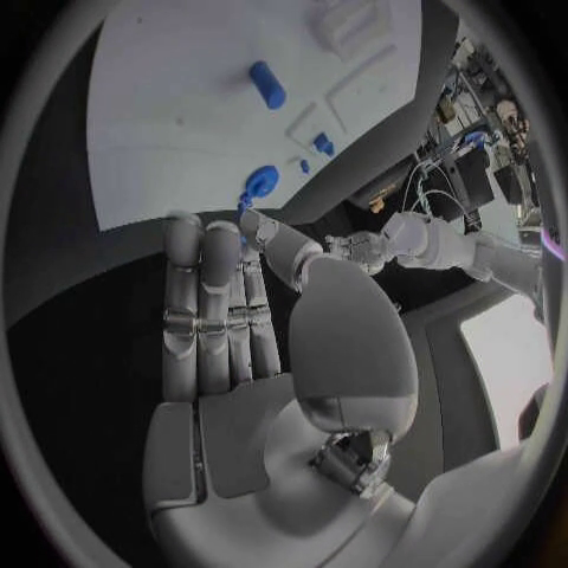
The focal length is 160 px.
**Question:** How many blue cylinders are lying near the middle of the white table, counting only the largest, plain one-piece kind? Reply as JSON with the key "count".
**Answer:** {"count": 1}

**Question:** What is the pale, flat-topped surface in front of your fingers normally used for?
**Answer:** It is normally used as a work surface for holding objects.

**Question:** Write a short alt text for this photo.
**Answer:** Robot hand beside a white table with blue objects

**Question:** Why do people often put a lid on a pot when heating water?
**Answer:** A lid traps heat so the water boils faster.

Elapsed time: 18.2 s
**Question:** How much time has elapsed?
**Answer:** 18.2 seconds

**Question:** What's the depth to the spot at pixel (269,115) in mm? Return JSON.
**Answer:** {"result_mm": 144}

